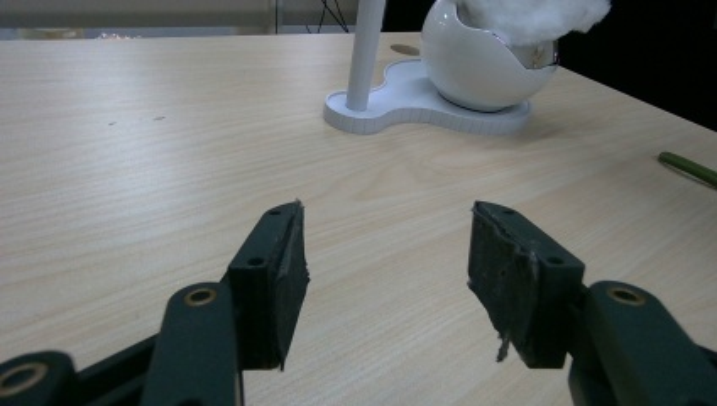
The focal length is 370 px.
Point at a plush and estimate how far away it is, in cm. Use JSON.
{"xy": [528, 21], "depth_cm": 31.8}
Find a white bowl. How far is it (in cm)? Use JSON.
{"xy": [486, 75], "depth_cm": 32.5}
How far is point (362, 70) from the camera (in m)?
0.308
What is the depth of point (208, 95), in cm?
33.8
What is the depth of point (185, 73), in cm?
36.7
